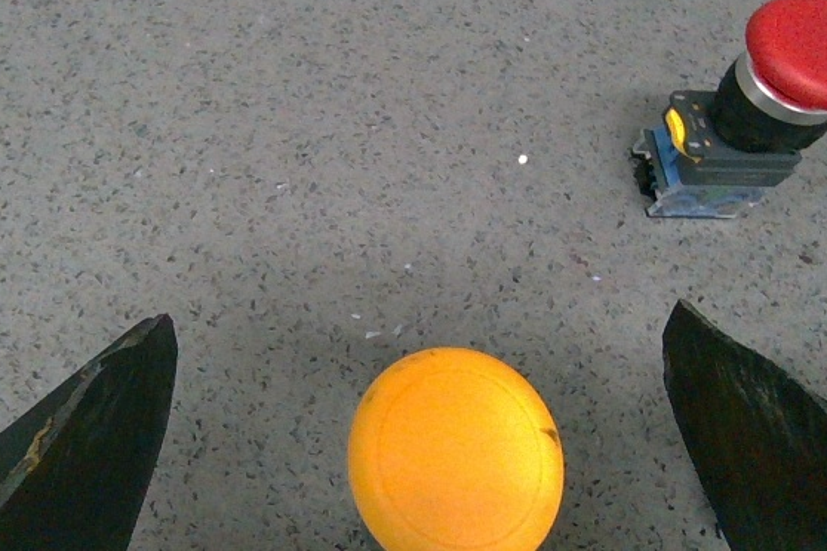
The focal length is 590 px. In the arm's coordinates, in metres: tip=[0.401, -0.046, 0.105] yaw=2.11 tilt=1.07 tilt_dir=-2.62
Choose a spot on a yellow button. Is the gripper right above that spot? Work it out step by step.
Yellow button: at (458, 448)
Where the gripper would land: (401, 342)
Gap right in the image ~ 0.009 m
Gap up in the image ~ -0.018 m
Image right, in the arm's axes = (cos(yaw), sin(yaw)) = (cos(2.11), sin(2.11)) = (-0.513, 0.858)
Image up, in the arm's axes = (-sin(yaw), cos(yaw)) = (-0.858, -0.513)
Move = gap right * image right + gap up * image up = 0.009 * (-0.513, 0.858) + (-0.018) * (-0.858, -0.513) = (0.011, 0.017) m
Goal = tip + move = (0.401, -0.046) + (0.011, 0.017) = (0.412, -0.029) m
Length of the move = sqrt(0.011**2 + 0.017**2) = 0.02025 m
Lined up (within 0.02 m)? 0.02025 >= 0.02, so no
